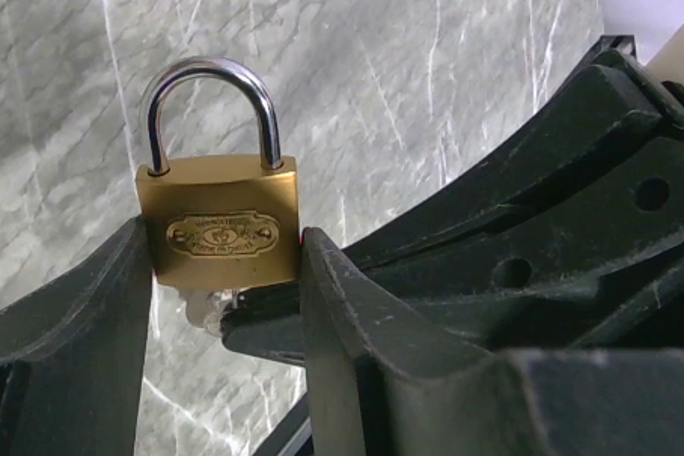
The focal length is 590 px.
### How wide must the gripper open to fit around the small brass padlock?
3.6 cm

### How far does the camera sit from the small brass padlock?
13.4 cm

